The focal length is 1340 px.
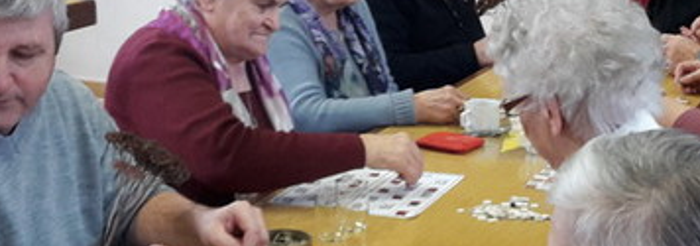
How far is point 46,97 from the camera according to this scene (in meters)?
2.30

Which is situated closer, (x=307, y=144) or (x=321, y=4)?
(x=307, y=144)

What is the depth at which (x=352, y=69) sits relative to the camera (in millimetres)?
3488

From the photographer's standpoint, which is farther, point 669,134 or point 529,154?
point 529,154

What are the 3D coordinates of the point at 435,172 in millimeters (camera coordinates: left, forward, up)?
(-182, 2862, -105)

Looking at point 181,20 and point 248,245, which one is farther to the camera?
point 181,20

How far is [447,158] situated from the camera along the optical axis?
2.98m

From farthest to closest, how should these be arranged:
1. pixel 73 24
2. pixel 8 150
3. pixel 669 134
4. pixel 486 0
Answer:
pixel 73 24 > pixel 486 0 > pixel 8 150 > pixel 669 134

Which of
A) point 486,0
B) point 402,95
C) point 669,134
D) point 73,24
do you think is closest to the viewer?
point 669,134

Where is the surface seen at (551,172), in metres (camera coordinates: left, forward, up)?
(-0.43, 2.82, -0.10)

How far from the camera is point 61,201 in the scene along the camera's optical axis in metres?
2.27

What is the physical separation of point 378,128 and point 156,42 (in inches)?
30.4

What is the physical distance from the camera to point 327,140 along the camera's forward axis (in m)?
2.66

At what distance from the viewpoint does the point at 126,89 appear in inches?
104

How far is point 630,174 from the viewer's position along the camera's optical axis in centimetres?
141

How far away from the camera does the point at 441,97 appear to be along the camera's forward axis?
10.6 ft

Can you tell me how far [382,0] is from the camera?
3.94m

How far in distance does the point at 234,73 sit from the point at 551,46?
2.81 ft

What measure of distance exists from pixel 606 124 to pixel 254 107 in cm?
98

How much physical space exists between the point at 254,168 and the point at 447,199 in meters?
0.38

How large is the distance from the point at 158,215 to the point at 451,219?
541 mm

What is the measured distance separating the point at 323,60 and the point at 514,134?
21.9 inches

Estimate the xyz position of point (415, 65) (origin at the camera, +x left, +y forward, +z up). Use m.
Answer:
(-0.19, 3.90, 0.17)
